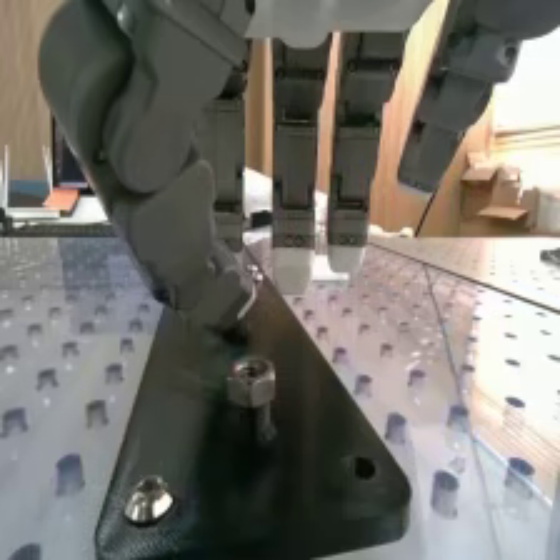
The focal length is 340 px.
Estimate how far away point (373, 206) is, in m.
2.94
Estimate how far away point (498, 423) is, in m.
0.12
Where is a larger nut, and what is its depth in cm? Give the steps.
Location: (251, 381)
Endpoints: (251, 358), (251, 406)
Size in pixels = 406 - 358 = 48 px
Actual size ~ 1.3 cm
Distance = focal length * actual size / size in pixels = 340 * 1.3 / 48 = 9.2 cm
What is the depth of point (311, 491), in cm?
7.8
